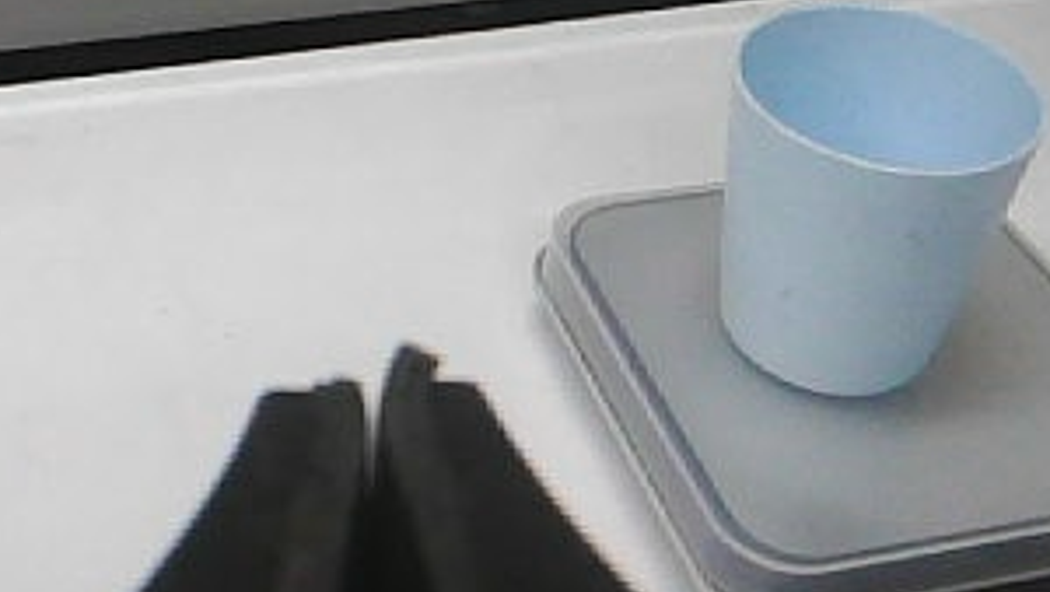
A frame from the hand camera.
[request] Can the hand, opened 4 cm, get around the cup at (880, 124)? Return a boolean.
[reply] false
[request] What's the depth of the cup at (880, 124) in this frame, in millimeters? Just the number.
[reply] 456
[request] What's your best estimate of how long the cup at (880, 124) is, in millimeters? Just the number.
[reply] 99
